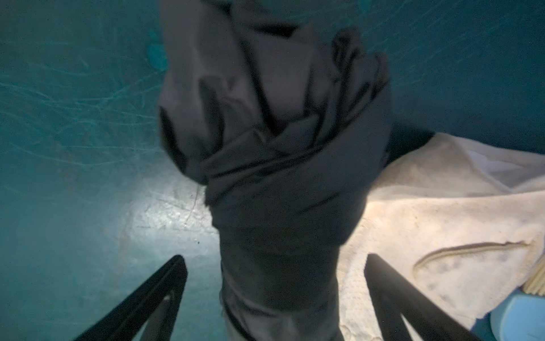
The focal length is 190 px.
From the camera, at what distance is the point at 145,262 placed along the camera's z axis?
13.2 centimetres

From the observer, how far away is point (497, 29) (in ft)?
0.349

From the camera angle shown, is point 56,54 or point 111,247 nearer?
point 56,54

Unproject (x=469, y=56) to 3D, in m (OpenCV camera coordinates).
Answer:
(0.113, -0.057, 0.109)

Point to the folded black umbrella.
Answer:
(274, 165)

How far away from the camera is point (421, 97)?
0.114 meters

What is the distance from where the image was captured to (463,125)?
12.0 centimetres

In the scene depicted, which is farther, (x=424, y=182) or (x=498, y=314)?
(x=498, y=314)

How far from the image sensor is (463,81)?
0.113m

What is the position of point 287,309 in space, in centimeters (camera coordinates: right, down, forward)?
(0.6, 5.3, 7.4)

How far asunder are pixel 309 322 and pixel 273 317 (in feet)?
0.054

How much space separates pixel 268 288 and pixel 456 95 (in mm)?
146

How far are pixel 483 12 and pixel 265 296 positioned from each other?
0.570 feet

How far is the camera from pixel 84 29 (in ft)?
0.308

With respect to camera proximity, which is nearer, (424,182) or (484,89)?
(424,182)

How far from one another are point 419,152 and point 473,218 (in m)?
0.078

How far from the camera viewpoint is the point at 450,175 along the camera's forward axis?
87 mm

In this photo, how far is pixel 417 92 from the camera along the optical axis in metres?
0.113
